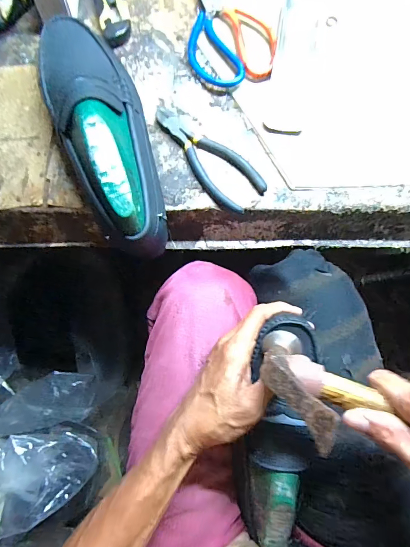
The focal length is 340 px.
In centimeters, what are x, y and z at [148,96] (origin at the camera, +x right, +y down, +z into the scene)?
(-6.8, -21.2, 40.6)

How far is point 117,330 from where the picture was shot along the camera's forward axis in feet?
2.894

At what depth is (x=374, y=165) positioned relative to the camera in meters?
0.393

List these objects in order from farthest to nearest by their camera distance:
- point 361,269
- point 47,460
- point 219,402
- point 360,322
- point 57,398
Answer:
1. point 361,269
2. point 57,398
3. point 47,460
4. point 360,322
5. point 219,402

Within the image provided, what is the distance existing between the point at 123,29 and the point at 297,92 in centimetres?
22.6

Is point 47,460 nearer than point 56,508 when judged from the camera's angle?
No

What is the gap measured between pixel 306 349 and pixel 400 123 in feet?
0.958

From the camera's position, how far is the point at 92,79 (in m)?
0.345

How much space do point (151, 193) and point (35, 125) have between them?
0.595ft

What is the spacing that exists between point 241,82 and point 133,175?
0.197 m

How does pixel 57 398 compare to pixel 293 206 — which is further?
pixel 57 398

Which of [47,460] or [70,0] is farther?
[47,460]

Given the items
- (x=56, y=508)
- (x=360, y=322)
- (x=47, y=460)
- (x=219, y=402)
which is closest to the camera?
(x=219, y=402)

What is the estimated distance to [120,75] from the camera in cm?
36.2

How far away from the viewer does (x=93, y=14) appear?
422mm

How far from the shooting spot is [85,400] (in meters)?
0.767

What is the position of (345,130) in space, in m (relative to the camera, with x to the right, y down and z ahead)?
(0.166, -0.169, 0.400)

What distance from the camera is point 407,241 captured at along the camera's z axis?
0.438m

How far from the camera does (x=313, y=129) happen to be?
0.401m

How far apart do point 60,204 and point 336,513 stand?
45.4 centimetres

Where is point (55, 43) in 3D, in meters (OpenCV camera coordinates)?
(-0.160, -0.245, 0.360)

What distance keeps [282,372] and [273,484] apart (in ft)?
0.454

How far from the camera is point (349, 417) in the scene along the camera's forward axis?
0.875 ft
